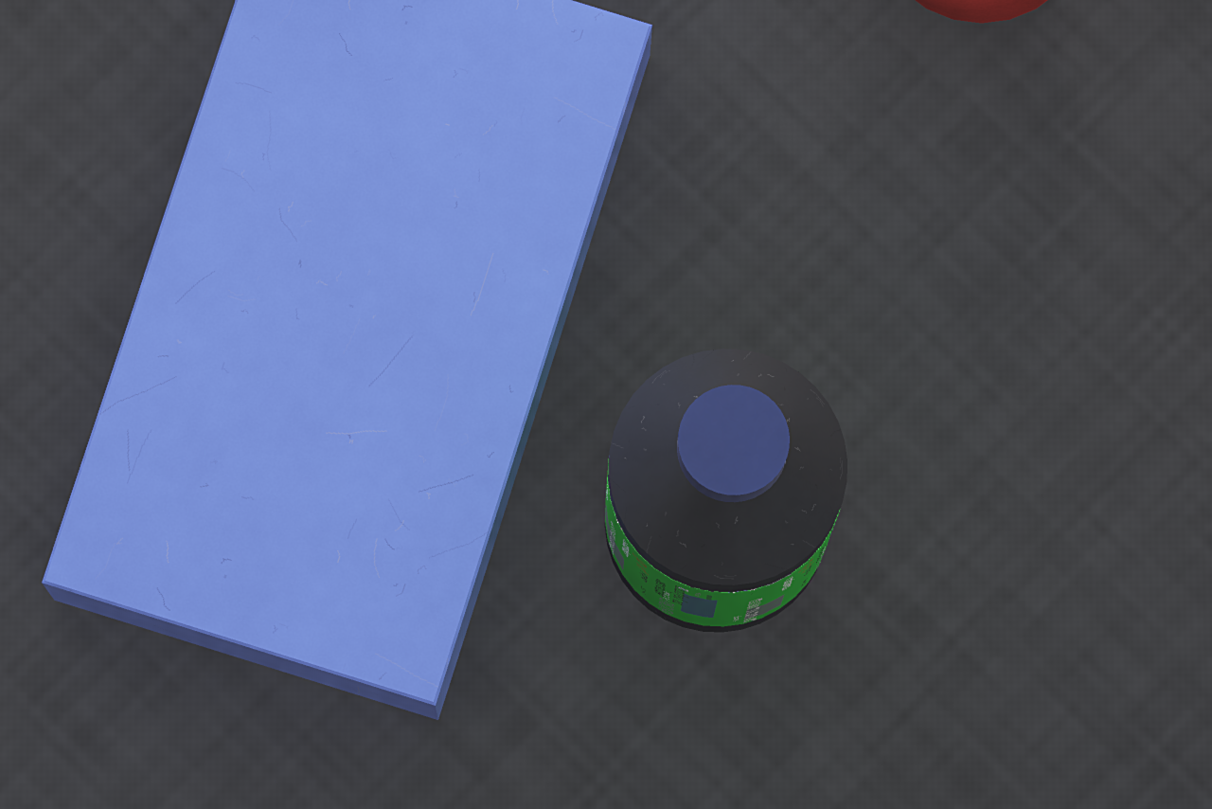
- i need the depth for the spot at pixel (543, 328)
Report lengths in feet. Leave out the unit.
= 5.0
- Compute the depth of the bottle at (722, 489) in camera coordinates. Report lengths in feet. Leave out the unit.
= 4.6
- Depth estimate for the spot at pixel (457, 546), please. Report lengths in feet. Leave out the unit.
= 5.0
- Using depth, how far is the box at (349, 332) from the bottle at (722, 489)? Report lengths in feet. Leave out the unit.
= 0.5
